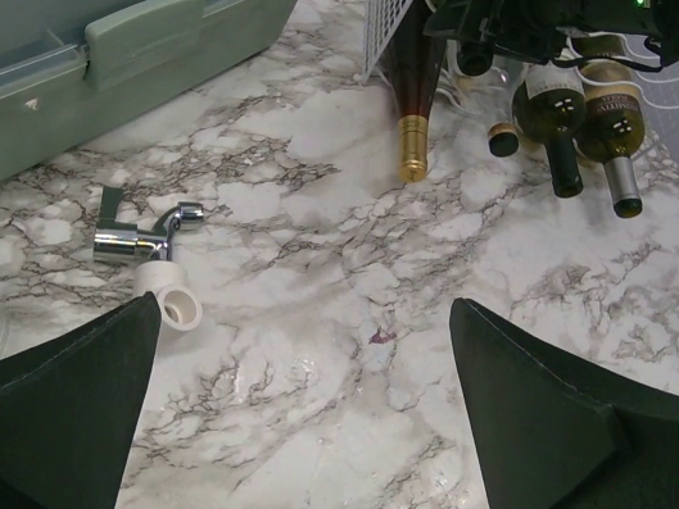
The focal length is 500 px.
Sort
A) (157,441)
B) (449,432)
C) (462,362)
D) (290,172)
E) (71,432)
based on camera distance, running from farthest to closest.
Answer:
(290,172), (449,432), (157,441), (462,362), (71,432)

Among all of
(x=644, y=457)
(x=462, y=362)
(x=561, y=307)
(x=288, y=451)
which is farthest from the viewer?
(x=561, y=307)

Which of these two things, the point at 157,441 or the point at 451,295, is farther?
the point at 451,295

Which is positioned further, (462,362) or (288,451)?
(288,451)

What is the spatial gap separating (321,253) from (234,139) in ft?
0.45

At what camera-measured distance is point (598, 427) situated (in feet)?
0.24

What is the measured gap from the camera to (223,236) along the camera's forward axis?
0.42 meters

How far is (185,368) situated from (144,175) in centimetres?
16.7

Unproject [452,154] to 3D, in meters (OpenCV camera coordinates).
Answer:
(0.127, -0.113, 0.570)

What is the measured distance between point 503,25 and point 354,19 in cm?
28.5

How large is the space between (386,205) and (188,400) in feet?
0.86

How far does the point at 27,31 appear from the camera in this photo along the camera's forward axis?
0.28 m

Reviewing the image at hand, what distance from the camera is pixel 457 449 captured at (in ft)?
1.37

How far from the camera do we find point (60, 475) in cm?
9.3

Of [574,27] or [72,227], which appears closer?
[574,27]

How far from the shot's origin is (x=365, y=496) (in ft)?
1.23

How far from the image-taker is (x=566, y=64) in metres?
0.59

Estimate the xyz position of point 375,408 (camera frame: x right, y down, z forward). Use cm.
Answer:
(2.9, 12.3, 40.6)

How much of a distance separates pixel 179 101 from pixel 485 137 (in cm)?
35.5

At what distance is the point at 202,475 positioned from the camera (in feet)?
1.11

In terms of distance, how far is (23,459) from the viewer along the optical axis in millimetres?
81

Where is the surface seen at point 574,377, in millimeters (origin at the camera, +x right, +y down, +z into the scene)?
(41, 22, 89)

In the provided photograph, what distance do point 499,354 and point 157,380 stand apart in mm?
301
